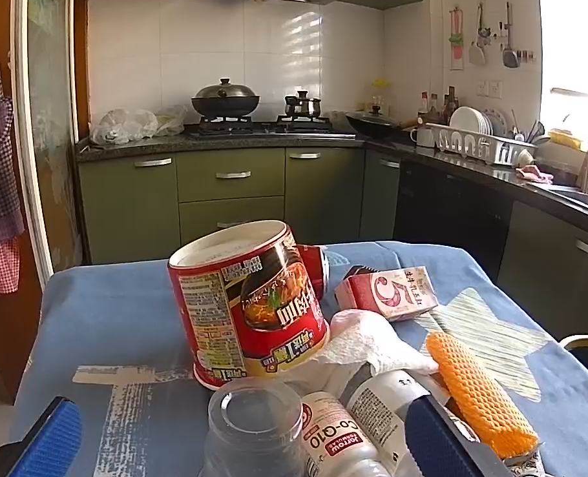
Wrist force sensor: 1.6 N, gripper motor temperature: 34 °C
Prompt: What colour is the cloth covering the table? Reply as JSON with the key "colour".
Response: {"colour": "blue"}

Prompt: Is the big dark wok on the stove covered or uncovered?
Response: Covered with a lid

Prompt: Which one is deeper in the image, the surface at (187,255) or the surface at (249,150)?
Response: surface at (249,150)

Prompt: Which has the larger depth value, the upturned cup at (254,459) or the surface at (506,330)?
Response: surface at (506,330)

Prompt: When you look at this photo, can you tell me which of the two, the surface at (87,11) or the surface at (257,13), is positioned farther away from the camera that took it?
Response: surface at (257,13)

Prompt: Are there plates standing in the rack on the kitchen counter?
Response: Yes, there are.

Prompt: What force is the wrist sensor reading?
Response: 1.6 N

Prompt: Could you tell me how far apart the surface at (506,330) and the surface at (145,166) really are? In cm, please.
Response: 142.3

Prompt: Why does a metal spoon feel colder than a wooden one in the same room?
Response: Metal conducts heat away from your hand faster than wood does.

